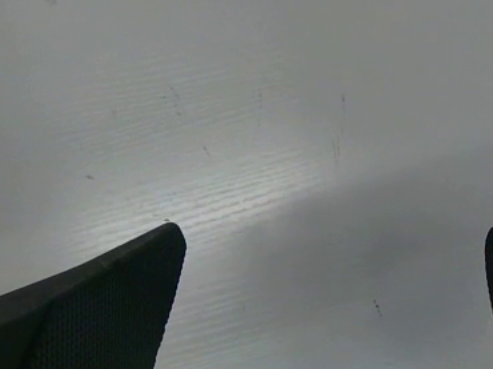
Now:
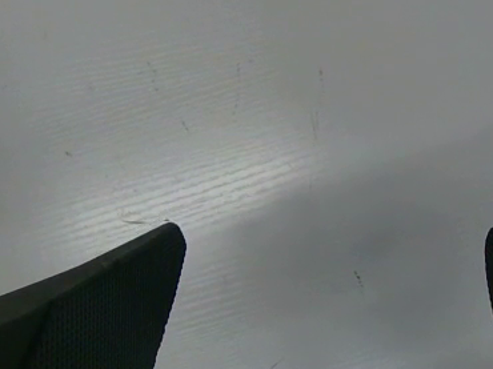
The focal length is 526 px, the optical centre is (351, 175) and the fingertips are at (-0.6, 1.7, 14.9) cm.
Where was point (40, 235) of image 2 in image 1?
[57, 256]
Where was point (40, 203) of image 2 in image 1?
[61, 225]
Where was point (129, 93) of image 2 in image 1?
[151, 117]
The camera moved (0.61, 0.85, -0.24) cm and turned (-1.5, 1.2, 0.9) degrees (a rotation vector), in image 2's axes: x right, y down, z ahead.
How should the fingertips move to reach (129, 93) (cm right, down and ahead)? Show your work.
Match in image 1: (151, 117)
Lens distortion: small
Corrected for the turn = (151, 117) rotated by (1.5, -1.2, -0.9) degrees = (137, 106)
Shift in y = 106 - 93 = 13 px
Pixels from centre = 106 - 175 = -69 px
Depth = (focal length × move down - pixels from centre × move ahead) / shift = (526 × 0.85 - (-69) × (-0.24)) / 13 = (447.1 - 16.56) / 13 = 430.54 / 13 = 33.1 cm
Right of the camera = (x - centre x) × depth / focal length = (129 - 351) × 33.1 / 526 = -14.0 cm
Down from the camera = (y - centre y) × depth / focal length = (93 - 175) × 33.1 / 526 = -5.2 cm
Offset = (right, down, depth) - fingertips = (-14.0, -5.2, 33.1) - (-0.6, 1.7, 14.9) = (-13.4, -6.9, 18.2) cm
Is that point where the fingertips would close? no
